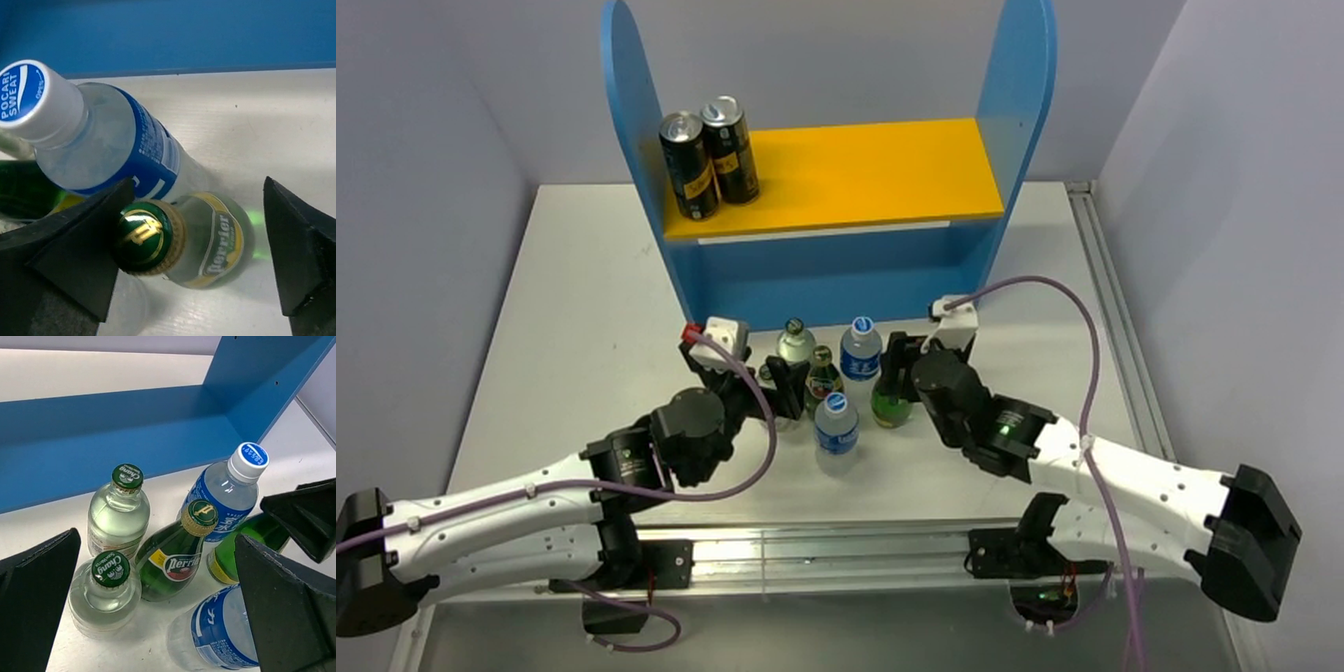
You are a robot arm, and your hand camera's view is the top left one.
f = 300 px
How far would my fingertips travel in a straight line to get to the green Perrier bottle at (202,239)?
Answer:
The green Perrier bottle at (202,239) lies roughly 1.0 inches from the fingertips.
